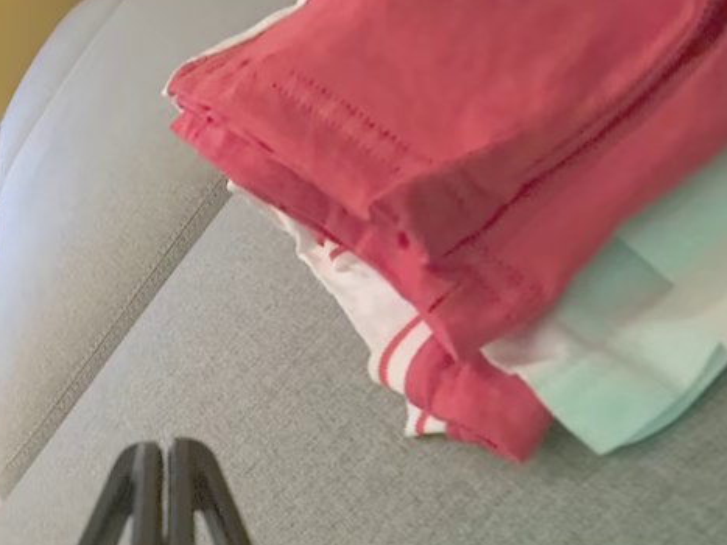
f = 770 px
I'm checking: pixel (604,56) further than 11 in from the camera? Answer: No
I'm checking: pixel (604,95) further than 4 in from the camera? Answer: Yes
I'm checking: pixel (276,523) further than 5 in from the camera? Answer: Yes
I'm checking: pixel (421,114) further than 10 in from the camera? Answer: No
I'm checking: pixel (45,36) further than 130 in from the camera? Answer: No
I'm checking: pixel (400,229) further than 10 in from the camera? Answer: No
